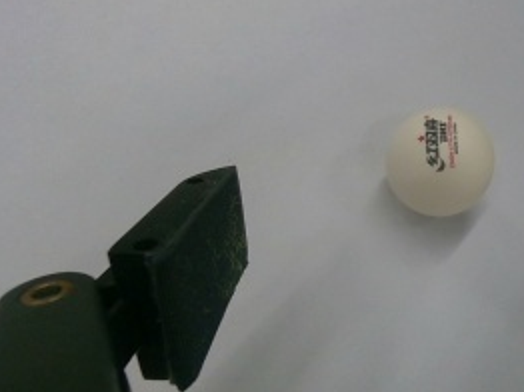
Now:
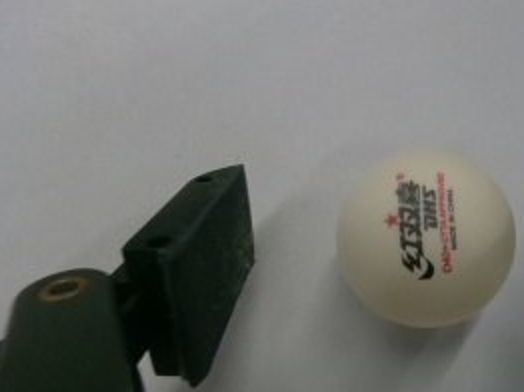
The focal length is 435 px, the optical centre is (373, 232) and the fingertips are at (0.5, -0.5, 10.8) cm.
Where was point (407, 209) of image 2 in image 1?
[430, 132]
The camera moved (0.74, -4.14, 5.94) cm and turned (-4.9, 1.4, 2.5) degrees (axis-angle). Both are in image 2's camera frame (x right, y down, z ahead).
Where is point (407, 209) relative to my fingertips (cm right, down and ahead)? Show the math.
Match in image 1: (430, 132)
Lens distortion: small
Corrected for the turn = (430, 132) rotated by (4.9, -1.4, -2.5) degrees = (415, 90)
Disparity in y = 90 - 209 = -119 px
Pixels from centre = 90 - 232 = -142 px
Depth = (focal length * move down - pixels from centre * move ahead) / disparity = (435 * (-4.14) - (-142) * 5.94) / (-119) = (-1800.9 - (-843.48)) / (-119) = -957.42 / (-119) = 8.0 cm
Right of the camera = (x - centre x) * depth / focal length = (407 - 373) * 8.0 / 435 = 0.6 cm
Down from the camera = (y - centre y) * depth / focal length = (209 - 232) * 8.0 / 435 = -0.4 cm
Offset = (right, down, depth) - fingertips = (0.6, -0.4, 8.0) - (0.5, -0.5, 10.8) = (0.1, 0.1, -2.8) cm
Between the fingers? maybe
